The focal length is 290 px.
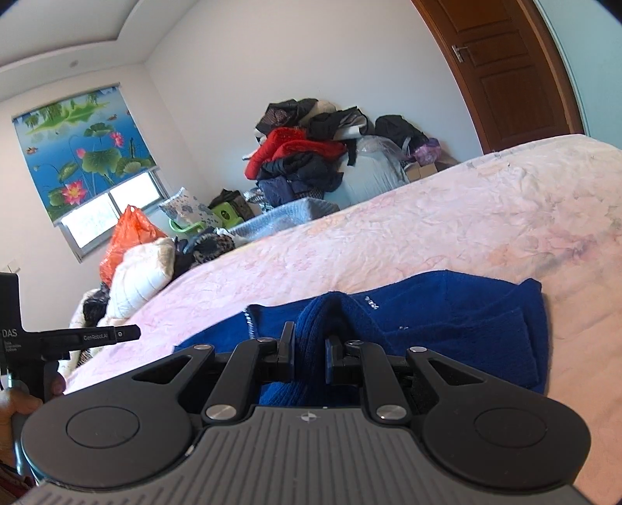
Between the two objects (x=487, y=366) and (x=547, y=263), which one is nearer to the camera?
(x=487, y=366)

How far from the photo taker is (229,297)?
1.819ft

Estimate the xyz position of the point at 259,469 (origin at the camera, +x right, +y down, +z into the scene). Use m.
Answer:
(-0.008, 0.036, 0.040)

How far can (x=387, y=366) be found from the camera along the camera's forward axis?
0.258 feet

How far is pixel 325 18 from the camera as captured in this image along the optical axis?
1.75 meters

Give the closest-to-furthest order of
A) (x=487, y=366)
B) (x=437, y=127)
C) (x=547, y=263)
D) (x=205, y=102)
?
(x=487, y=366)
(x=547, y=263)
(x=437, y=127)
(x=205, y=102)

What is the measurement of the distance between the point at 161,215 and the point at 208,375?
2754mm

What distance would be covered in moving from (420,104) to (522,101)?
34.31 inches

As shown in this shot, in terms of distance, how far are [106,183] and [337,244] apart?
2.50 m

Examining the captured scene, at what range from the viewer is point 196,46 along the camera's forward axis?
2215 millimetres

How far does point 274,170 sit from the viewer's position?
1.79m

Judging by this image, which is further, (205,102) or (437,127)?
(205,102)

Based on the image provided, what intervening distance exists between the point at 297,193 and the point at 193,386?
1.78 m

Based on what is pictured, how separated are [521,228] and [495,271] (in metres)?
0.08

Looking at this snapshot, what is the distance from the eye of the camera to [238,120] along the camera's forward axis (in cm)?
250.9

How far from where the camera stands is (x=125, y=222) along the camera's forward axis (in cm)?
125.0

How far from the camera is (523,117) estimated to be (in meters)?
1.57

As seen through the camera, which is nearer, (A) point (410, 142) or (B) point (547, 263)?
(B) point (547, 263)

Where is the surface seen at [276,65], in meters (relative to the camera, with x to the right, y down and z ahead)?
(-0.275, -1.695, 2.110)

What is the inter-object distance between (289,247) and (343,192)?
1.33 m

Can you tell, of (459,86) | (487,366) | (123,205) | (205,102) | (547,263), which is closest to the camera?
(487,366)

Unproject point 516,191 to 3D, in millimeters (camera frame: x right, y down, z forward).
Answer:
(314, -102, 344)

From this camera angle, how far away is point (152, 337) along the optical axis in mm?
564
